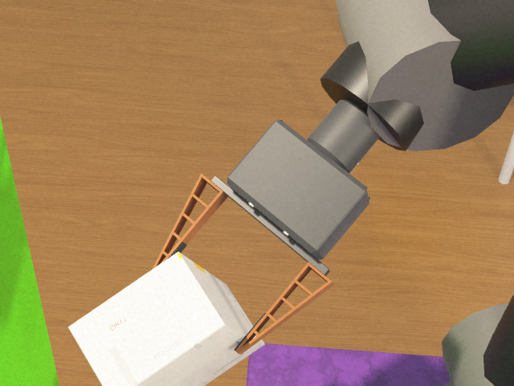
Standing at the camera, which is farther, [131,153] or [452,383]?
[131,153]

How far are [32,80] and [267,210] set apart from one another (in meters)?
2.08

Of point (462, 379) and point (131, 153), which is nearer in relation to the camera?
point (462, 379)

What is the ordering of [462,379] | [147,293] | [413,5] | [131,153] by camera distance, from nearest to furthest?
[147,293]
[413,5]
[462,379]
[131,153]

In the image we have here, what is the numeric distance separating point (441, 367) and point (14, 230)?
18.34 inches

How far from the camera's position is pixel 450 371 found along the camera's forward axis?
2.994 feet

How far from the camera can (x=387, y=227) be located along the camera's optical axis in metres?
2.39

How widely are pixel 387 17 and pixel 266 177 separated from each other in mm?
145

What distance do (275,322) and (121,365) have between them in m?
0.12

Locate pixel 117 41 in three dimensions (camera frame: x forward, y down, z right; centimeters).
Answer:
(280.4, -42.8, -39.4)

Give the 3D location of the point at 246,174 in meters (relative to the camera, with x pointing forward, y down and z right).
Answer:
(0.734, -0.014, -0.007)

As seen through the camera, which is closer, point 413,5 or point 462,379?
point 413,5

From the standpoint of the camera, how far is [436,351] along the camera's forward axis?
2.16 metres

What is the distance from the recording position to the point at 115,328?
2.162ft

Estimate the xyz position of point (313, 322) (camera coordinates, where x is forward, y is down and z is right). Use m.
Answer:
(2.198, 0.287, 0.125)

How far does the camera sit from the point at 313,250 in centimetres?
71.4

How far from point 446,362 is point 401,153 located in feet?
5.42

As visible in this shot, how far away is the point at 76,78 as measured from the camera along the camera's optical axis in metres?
2.70

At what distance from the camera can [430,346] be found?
2.17 meters

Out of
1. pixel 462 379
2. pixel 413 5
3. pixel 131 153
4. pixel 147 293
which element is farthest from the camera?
pixel 131 153

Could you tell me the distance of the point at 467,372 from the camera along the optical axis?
88.3cm

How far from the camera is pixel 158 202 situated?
2.41m

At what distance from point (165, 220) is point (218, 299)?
1687 millimetres
